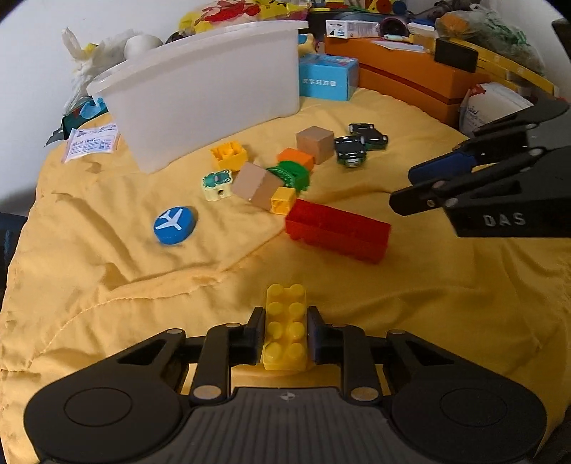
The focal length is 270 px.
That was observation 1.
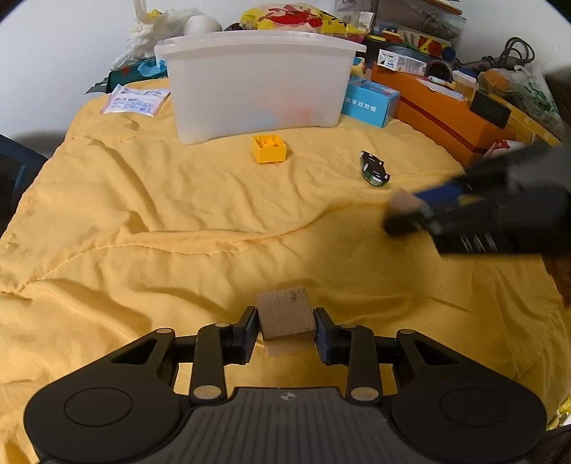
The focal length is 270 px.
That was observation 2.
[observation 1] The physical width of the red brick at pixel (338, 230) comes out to 3.0 centimeters.
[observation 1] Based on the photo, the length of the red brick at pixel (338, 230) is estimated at 7.4 centimeters.
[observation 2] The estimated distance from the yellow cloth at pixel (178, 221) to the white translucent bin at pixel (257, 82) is 20.2 centimeters.
